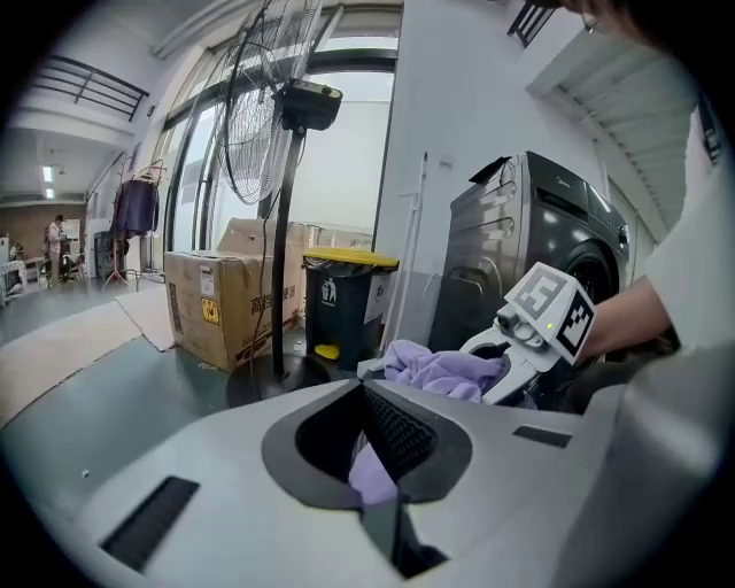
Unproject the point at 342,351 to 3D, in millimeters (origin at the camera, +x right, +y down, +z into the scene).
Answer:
(-101, 259, 778)

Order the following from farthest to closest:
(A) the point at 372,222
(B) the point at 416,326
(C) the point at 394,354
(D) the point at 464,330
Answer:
(A) the point at 372,222
(B) the point at 416,326
(D) the point at 464,330
(C) the point at 394,354

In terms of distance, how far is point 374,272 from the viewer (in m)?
0.696

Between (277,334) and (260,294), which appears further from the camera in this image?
(260,294)

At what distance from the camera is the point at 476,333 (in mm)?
434

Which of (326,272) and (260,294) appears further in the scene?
(260,294)

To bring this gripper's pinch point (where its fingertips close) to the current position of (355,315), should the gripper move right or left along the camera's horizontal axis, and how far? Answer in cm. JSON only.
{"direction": "left", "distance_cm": 4.7}

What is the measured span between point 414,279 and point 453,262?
210mm

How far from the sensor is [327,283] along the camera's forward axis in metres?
0.745

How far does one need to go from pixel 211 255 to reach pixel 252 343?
43.3 centimetres

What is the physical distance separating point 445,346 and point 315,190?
1425 millimetres

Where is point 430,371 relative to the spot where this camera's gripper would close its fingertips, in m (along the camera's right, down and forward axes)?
(0.066, 0.032, 0.072)

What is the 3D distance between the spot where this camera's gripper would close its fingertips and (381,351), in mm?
716

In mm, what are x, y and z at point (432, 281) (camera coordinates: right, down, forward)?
(328, -69, 806)

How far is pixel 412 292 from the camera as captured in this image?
823mm

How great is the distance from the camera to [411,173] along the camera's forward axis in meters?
0.897

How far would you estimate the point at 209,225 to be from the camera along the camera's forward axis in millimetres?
1313

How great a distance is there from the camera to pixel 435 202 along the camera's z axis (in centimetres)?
92.2

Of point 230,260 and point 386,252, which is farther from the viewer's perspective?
point 386,252

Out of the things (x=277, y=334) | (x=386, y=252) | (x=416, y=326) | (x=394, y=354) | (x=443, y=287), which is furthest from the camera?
(x=386, y=252)

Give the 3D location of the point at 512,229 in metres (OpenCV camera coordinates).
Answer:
(0.338, -0.153, 0.310)

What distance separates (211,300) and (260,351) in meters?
0.372

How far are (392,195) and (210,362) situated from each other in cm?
126.3

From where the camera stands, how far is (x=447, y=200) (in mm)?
911

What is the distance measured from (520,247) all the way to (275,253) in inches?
25.37

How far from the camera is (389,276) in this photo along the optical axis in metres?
0.834

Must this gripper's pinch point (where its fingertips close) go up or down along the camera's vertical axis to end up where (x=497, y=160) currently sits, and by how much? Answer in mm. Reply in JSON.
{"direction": "up", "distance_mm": 419}
